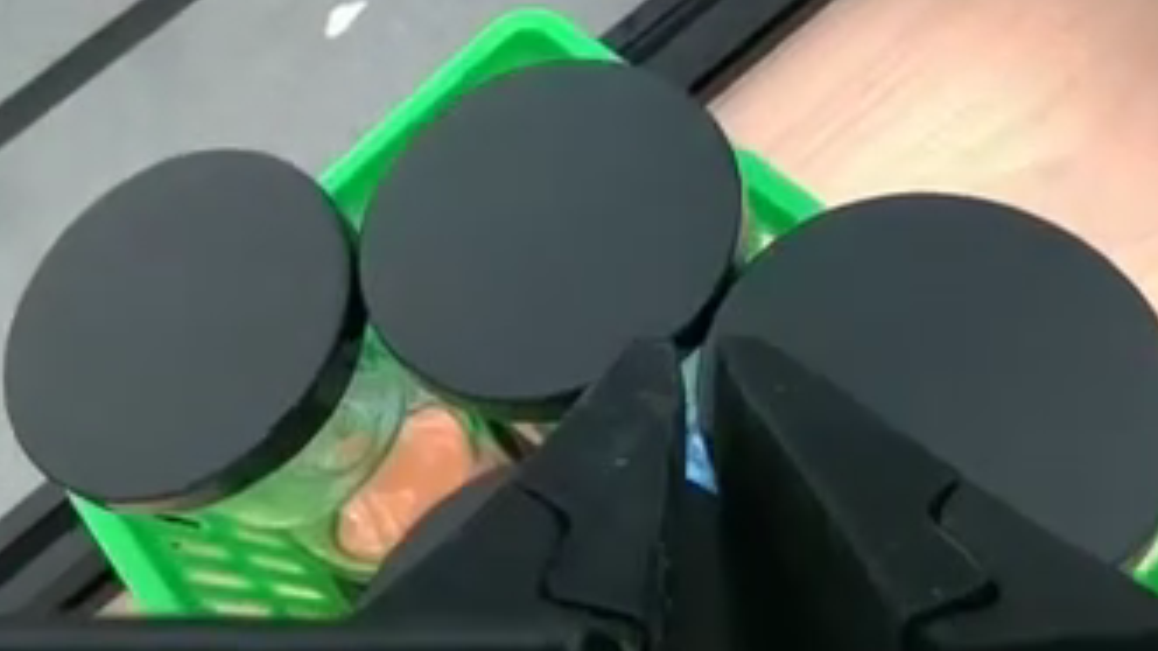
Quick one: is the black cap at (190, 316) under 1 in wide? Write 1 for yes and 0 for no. 0
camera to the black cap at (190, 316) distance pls Approx. 13.7 cm
